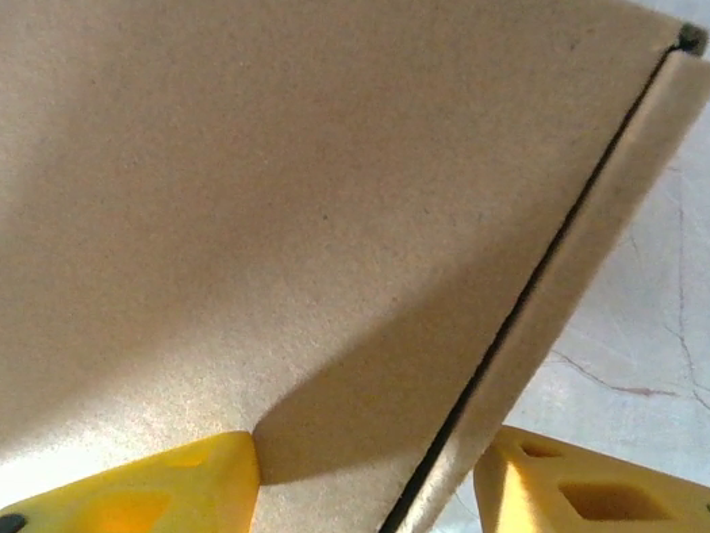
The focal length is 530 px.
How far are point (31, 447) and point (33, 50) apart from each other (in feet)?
0.27

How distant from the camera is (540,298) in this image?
0.07 meters

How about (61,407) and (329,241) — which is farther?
(61,407)

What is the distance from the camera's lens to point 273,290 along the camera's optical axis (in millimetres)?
82

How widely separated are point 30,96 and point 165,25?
36mm

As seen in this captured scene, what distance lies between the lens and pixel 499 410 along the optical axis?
7.7cm

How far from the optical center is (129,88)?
0.08m

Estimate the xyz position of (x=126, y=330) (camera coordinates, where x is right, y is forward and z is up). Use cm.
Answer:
(-4.2, 9.8, -1.2)

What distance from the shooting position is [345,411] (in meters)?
0.08

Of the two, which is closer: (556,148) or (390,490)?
(556,148)

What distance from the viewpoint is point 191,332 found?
0.09 metres

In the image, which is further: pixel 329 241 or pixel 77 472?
pixel 77 472

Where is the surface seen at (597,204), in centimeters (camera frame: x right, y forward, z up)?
(3.0, 6.4, 0.8)

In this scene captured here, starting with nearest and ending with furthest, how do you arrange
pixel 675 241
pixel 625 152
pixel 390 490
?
1. pixel 625 152
2. pixel 390 490
3. pixel 675 241

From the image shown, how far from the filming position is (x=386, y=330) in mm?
77

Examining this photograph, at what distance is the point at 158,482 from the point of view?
0.238 feet

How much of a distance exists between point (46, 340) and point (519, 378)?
9.1cm

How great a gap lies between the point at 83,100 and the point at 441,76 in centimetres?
6.2

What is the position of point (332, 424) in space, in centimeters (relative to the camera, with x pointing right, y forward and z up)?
(-0.4, 8.5, -2.5)

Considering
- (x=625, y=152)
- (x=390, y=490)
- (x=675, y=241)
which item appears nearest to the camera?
(x=625, y=152)

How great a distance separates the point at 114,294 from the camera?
9.8 centimetres

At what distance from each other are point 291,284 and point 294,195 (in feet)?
0.04

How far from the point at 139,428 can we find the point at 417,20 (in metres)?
0.09
